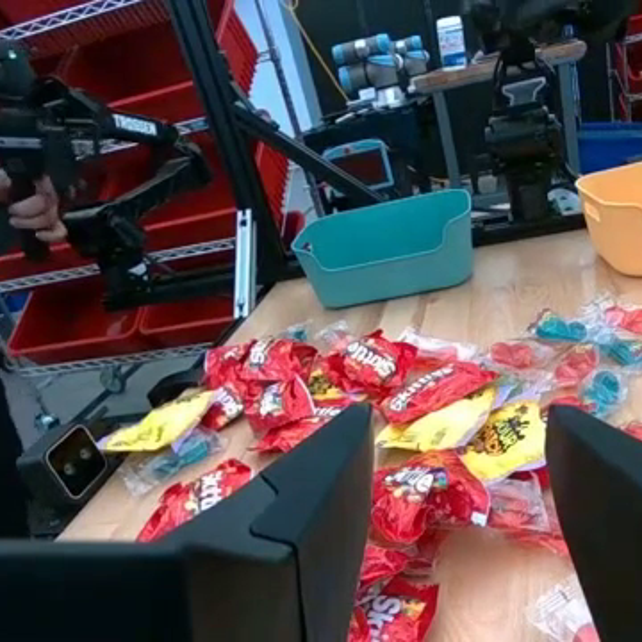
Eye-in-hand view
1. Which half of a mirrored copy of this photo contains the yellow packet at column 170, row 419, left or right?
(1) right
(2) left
1
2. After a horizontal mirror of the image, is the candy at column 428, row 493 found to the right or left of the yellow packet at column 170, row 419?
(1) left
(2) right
1
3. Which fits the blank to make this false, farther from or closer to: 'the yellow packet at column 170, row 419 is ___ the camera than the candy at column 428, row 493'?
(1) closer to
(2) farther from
1
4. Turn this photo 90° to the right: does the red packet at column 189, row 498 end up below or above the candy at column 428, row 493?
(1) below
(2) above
2
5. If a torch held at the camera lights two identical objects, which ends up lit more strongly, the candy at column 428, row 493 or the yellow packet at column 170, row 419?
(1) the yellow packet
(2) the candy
2
